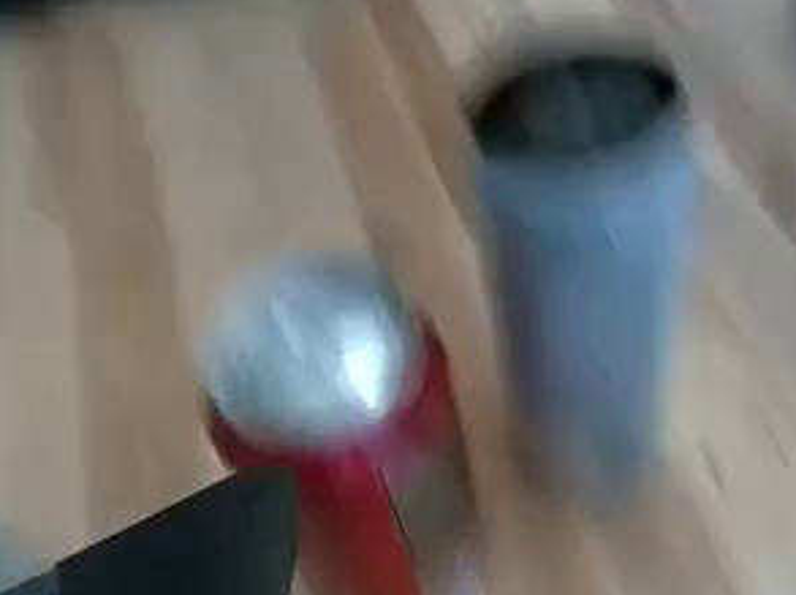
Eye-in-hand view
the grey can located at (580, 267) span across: 2.0 in
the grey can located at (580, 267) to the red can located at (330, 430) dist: 2.9 in
